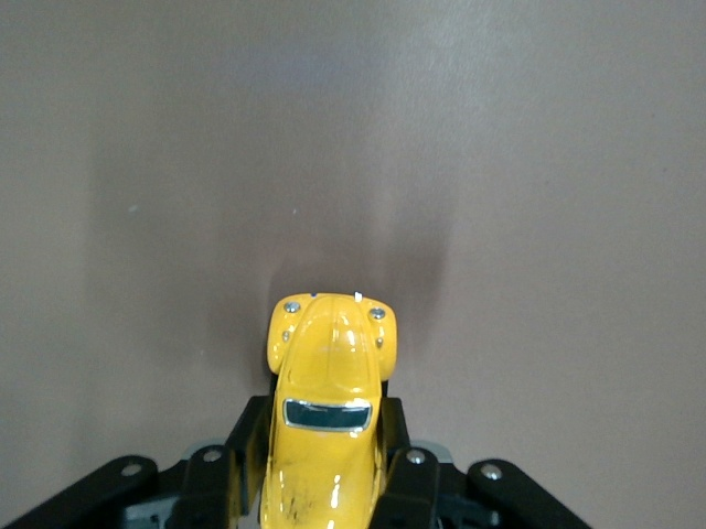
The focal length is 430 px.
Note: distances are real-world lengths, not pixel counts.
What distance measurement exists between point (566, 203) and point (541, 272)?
3.0 centimetres

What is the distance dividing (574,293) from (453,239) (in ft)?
0.184

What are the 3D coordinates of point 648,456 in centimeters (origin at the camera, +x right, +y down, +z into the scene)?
(12.7, 8.3, 18.4)

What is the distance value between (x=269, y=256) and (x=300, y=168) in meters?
0.037

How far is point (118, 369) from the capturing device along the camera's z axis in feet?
0.562

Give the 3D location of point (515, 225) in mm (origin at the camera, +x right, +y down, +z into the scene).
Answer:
(65, -17, 174)

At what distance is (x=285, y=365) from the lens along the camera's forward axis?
0.141 m

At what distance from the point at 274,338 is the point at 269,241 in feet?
0.139

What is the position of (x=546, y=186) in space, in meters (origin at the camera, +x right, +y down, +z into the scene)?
(0.078, -0.032, 0.173)

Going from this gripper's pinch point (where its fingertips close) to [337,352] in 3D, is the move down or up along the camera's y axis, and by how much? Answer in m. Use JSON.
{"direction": "up", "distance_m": 0.032}

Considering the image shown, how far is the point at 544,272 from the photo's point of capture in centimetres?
17.6

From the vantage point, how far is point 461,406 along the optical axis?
0.178m

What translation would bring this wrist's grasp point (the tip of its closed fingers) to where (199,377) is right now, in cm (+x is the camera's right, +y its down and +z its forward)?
(-5.3, -1.4, 0.9)

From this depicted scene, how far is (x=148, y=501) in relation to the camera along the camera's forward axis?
0.104 meters

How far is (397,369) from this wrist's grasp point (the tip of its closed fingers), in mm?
35

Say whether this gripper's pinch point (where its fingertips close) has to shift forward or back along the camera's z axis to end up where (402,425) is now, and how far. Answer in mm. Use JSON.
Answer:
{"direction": "back", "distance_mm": 28}

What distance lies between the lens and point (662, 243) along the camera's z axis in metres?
0.177

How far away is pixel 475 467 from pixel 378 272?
83 mm

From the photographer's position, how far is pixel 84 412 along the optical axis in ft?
0.564

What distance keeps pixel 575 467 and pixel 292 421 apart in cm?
13.0

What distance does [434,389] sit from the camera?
0.177m

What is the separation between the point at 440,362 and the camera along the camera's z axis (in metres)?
0.177
